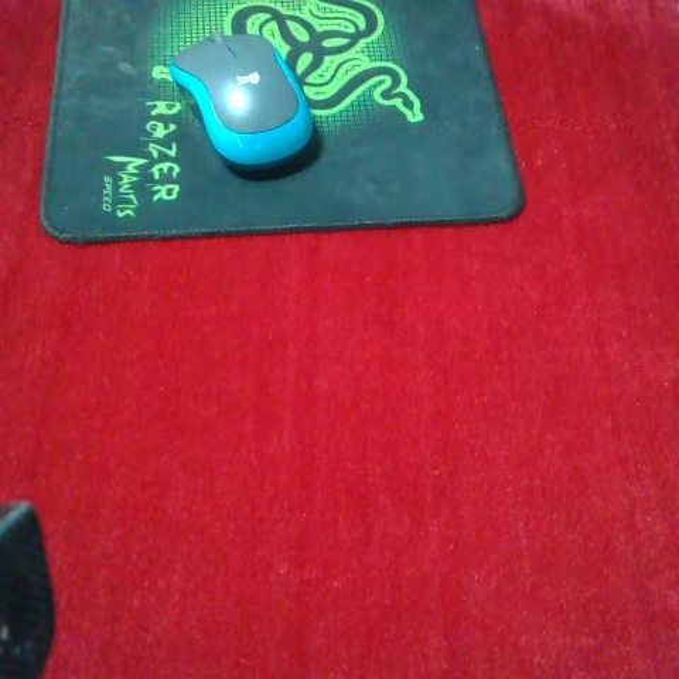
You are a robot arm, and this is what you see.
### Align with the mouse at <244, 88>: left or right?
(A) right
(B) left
B

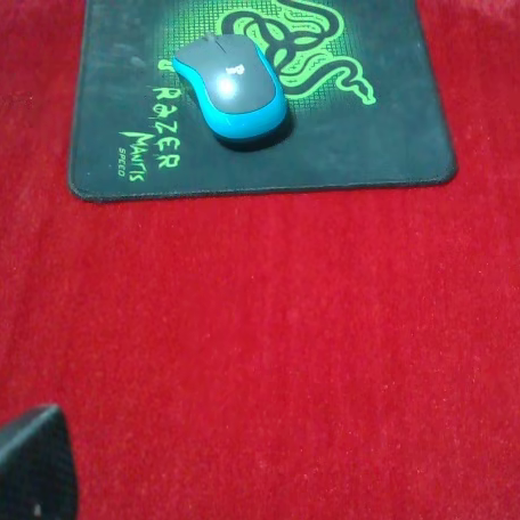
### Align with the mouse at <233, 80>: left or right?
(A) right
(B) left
B

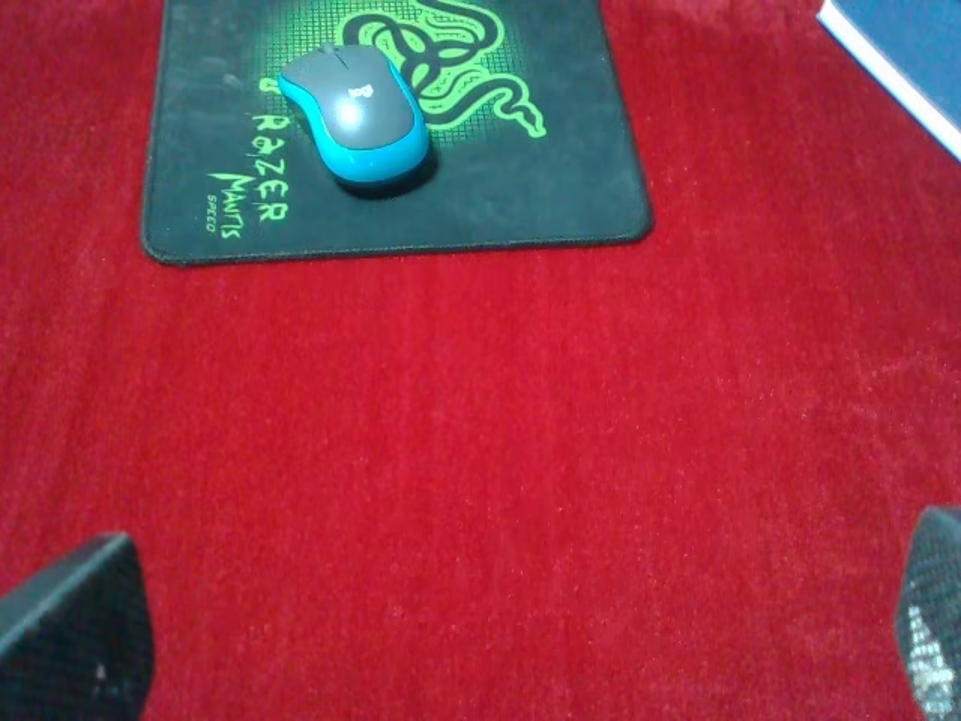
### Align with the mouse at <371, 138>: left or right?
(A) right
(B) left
B

